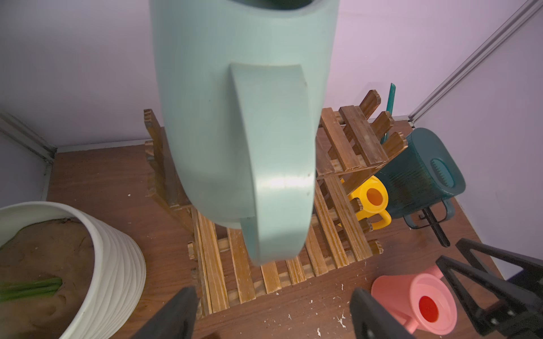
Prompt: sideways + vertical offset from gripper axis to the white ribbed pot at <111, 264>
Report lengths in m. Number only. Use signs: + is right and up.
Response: [-0.233, -0.134]

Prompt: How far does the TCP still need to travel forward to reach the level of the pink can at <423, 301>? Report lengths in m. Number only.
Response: 0.168

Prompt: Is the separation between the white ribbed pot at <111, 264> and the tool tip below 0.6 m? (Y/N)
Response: Y.

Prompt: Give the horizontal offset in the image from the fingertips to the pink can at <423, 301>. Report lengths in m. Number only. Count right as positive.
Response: 0.292

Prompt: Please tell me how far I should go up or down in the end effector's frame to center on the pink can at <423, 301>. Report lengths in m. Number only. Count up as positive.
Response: -0.265

